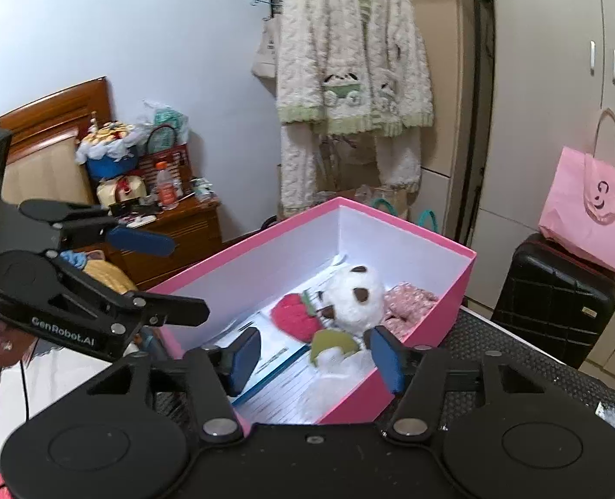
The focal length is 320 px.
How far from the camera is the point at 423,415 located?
0.059m

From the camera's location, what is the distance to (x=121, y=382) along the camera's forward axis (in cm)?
7.7

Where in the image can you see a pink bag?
(596, 208)

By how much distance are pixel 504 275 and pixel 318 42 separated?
972mm

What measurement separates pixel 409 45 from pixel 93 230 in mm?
1073

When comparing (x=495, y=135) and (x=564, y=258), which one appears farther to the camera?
(x=495, y=135)

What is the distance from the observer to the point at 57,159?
2.934 feet

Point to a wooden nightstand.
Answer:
(177,230)

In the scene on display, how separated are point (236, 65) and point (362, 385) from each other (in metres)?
1.443

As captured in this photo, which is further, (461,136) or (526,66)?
(461,136)

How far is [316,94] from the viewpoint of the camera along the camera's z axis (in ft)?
2.746

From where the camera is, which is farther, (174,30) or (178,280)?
(174,30)

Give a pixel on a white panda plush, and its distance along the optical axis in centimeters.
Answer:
(354,297), 34.1 centimeters

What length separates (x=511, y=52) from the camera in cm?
67.4

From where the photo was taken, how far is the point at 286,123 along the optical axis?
891 mm

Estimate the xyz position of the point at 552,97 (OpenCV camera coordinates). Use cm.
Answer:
(68.8, -44.3, 64.1)

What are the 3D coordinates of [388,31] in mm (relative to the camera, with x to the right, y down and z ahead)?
(259, -725, 863)

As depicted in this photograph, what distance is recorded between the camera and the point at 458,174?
1.140 metres

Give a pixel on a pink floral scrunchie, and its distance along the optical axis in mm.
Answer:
(410,304), 297 mm

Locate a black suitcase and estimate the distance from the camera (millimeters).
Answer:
(553,291), 667 millimeters

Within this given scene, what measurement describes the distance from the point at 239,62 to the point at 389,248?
1.267 metres

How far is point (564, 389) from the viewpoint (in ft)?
0.849

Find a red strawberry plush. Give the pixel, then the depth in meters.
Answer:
[293,317], 0.351 meters
